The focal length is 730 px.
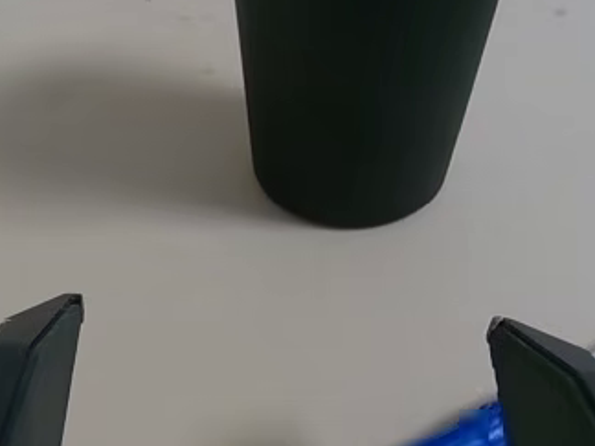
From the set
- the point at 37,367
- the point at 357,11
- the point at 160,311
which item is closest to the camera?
the point at 37,367

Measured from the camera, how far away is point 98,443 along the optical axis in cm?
18.5

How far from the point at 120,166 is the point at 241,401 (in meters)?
0.116

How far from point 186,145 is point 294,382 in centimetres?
11.6

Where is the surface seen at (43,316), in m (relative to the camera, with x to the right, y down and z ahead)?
(-0.040, 0.015, 0.110)

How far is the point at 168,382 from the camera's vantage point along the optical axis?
7.84 inches

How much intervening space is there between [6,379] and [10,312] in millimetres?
139

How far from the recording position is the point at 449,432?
179mm

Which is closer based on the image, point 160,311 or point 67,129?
point 160,311

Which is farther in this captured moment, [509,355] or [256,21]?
[256,21]

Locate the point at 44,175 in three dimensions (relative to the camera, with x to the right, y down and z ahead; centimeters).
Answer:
(-9.6, -1.8, 26.8)

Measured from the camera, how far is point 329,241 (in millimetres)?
238

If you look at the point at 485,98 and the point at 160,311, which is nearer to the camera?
the point at 160,311

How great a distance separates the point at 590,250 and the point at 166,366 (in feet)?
0.439

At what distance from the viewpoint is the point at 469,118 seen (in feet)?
0.923

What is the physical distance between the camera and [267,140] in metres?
0.226

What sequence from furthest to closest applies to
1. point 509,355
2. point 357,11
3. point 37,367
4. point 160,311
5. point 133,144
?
point 133,144 > point 160,311 > point 357,11 > point 509,355 > point 37,367

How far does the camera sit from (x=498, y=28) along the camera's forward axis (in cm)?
32.6

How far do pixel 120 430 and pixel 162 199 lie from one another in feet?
0.308

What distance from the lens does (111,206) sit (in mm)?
254

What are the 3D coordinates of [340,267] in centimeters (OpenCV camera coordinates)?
(1.3, 1.4, 23.0)

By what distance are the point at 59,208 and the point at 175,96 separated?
0.076 meters

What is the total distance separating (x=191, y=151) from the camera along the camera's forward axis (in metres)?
0.275
